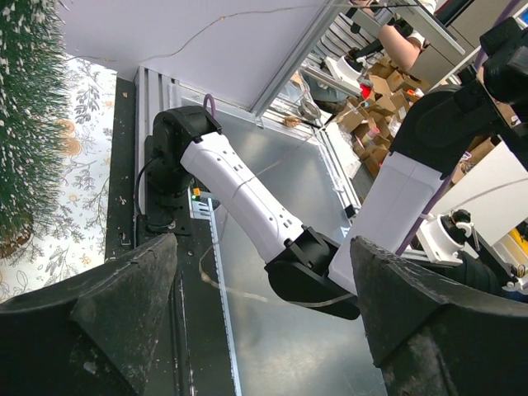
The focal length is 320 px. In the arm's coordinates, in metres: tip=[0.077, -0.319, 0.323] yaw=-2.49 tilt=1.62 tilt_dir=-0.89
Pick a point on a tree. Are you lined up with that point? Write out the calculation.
Tree: at (34, 94)
Going straight down, the gripper lands at: (108, 390)
Error right in the picture ≈ -0.123 m
Error up in the picture ≈ 0.068 m
Picture right, in the arm's axes = (cos(yaw), sin(yaw)) = (cos(-2.49), sin(-2.49)) = (-0.795, -0.606)
Picture up, in the arm's axes = (-sin(yaw), cos(yaw)) = (0.606, -0.795)
Move = error right * picture right + error up * picture up = -0.123 * (-0.795, -0.606) + 0.068 * (0.606, -0.795) = (0.139, 0.020) m
Goal = tip + move = (0.077, -0.319) + (0.139, 0.020) = (0.216, -0.299) m
Distance to move = sqrt(0.139^2 + 0.020^2) = 0.140 m
Lined up (within 0.02 m)? 0.140 >= 0.02, so no
